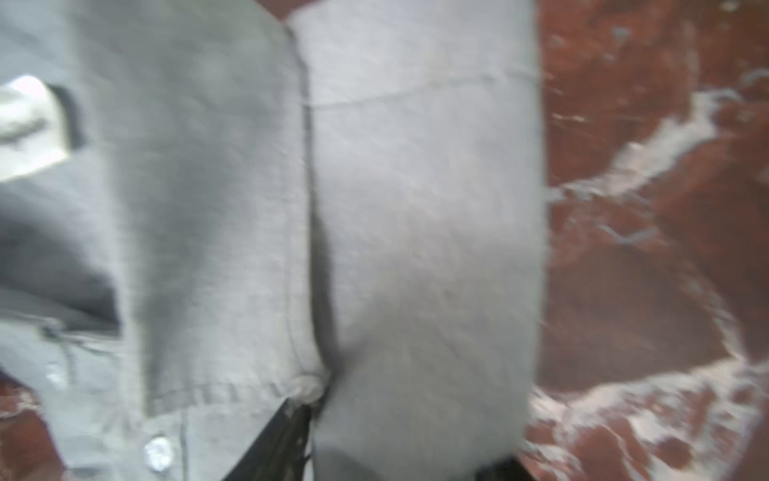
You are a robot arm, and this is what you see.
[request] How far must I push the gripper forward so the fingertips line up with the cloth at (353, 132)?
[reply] 2.6 centimeters
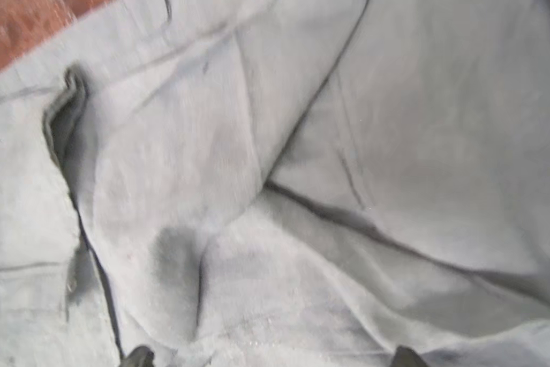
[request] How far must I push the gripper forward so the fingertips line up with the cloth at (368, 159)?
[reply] 9.4 centimeters
